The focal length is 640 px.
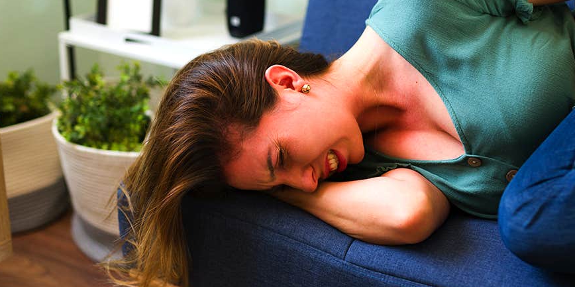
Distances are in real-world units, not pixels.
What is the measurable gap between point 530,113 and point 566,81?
0.09m

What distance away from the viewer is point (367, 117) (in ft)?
3.83

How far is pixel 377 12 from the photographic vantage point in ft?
3.84

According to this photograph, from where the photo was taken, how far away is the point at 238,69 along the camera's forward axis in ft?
3.48

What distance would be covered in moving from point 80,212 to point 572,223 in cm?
126

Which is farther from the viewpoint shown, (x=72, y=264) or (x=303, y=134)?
(x=72, y=264)

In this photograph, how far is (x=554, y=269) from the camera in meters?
0.87

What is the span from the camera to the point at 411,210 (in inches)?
38.0

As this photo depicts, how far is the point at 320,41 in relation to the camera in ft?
5.07

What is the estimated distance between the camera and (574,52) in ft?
3.66

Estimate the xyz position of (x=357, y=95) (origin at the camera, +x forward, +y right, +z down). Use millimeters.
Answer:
(1117, 122, -83)

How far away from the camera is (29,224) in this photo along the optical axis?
1.81 m

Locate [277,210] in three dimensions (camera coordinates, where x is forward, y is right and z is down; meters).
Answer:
(1.07, -0.02, 0.11)

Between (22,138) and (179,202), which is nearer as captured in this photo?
(179,202)

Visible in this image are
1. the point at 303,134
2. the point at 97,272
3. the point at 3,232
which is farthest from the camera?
the point at 97,272

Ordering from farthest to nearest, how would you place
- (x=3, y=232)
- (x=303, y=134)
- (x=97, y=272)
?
(x=97, y=272)
(x=3, y=232)
(x=303, y=134)

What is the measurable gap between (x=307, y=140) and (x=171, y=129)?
0.21 metres

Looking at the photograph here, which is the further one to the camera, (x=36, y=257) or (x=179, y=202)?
(x=36, y=257)

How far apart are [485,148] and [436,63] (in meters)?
0.17

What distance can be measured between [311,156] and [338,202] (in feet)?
0.29

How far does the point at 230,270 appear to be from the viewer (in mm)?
1095

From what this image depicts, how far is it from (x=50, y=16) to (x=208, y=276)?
4.78ft

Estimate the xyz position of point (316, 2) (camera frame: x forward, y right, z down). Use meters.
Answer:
(1.57, 0.07, -0.34)
